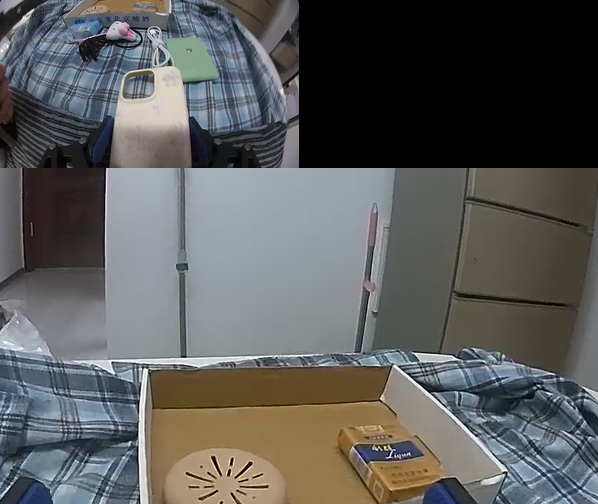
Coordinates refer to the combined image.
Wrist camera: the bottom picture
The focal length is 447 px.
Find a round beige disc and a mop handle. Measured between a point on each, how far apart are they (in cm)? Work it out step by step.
Round beige disc: pixel (224, 485), depth ≈ 28.3 cm
Mop handle: pixel (181, 225), depth ≈ 135.9 cm
Difference in the image plane ≈ 51.5 cm
Depth difference = 135.9 - 28.3 = 107.6 cm
Straight-line distance = √(difference in the image plane² + depth difference²) = √(51.5² + 107.6²) = 119.3 cm
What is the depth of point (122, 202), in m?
1.320
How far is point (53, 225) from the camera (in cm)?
372.8
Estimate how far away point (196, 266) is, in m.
1.428
